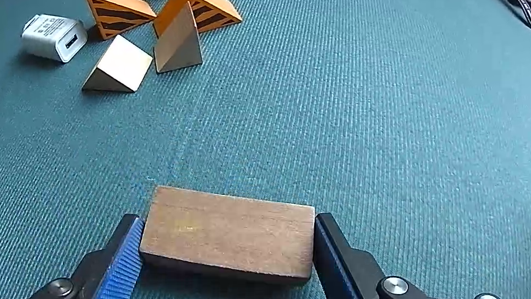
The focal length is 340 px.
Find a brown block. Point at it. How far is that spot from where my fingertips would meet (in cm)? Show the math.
Where the fingertips would meet: at (232, 225), depth ≈ 12.9 cm
Brown block: at (196, 232), depth ≈ 11.2 cm
Forward = object depth - fingertip depth = 11.2 - 12.9 = -1.7 cm
Right of the fingertips ≈ -1.3 cm
Down from the fingertips ≈ -0.2 cm
Total distance = √(forward² + right² + down²) = √((-1.7)² + (-1.3)² + (-0.2)²) = 2.1 cm
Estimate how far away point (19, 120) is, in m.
0.188
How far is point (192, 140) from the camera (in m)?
0.167
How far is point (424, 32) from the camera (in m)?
0.206
